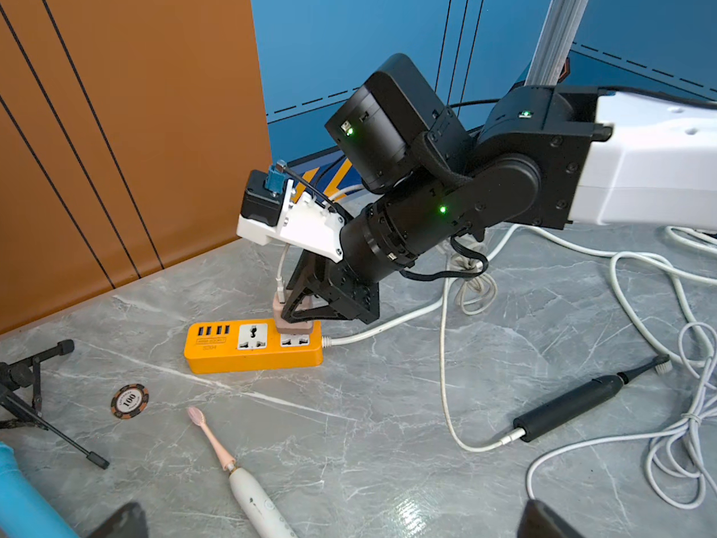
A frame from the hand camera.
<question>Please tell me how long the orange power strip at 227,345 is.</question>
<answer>My estimate is 157 mm.</answer>
